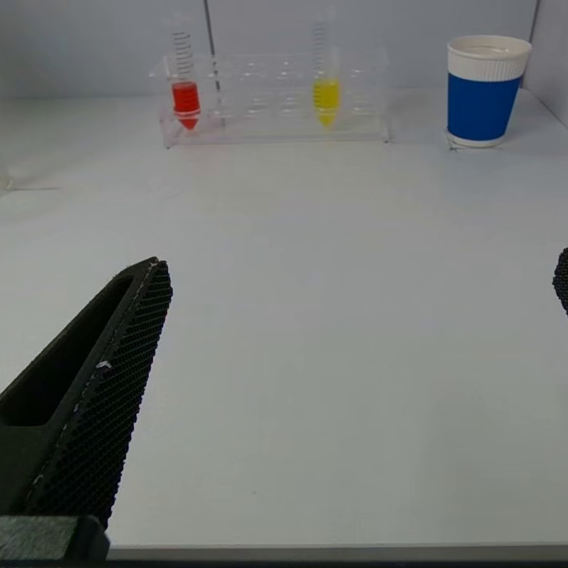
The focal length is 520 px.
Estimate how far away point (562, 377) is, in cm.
28.3
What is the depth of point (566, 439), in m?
0.25
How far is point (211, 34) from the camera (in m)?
0.64
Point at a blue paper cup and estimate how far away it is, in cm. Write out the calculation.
Location: (482, 101)
Edge pixels: (488, 146), (490, 36)
Apparent size = sqrt((490 - 488)**2 + (146 - 36)**2) = 110 px
Real size ~ 11.1 cm
Depth = focal length * real size / apparent size = 520 * 11.1 / 110 = 52.5 cm
